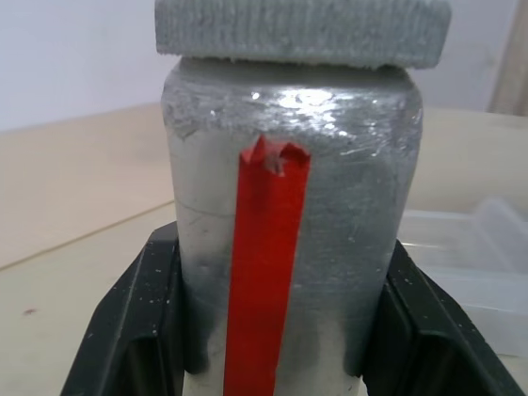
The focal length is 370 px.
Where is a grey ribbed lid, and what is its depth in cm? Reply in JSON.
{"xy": [313, 23], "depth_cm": 5.4}
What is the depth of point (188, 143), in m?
0.060
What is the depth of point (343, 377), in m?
0.072
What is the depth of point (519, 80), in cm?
77.6
